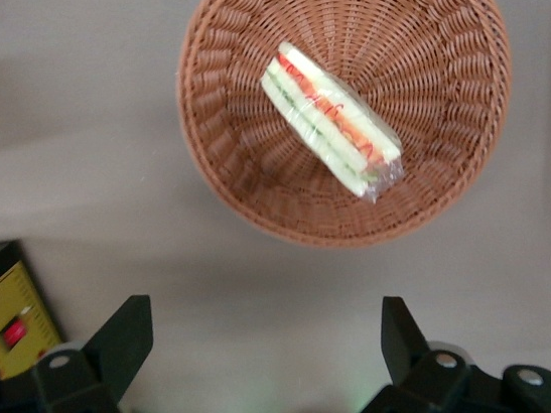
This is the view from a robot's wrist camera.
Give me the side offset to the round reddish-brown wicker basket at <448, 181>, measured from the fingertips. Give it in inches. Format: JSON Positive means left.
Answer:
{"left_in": -6.3}
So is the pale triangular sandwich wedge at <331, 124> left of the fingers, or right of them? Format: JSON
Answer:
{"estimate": "right"}
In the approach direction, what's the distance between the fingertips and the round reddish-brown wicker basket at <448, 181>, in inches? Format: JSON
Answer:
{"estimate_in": 8.8}
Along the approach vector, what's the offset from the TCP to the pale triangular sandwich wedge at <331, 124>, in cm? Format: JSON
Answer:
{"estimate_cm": 16.0}
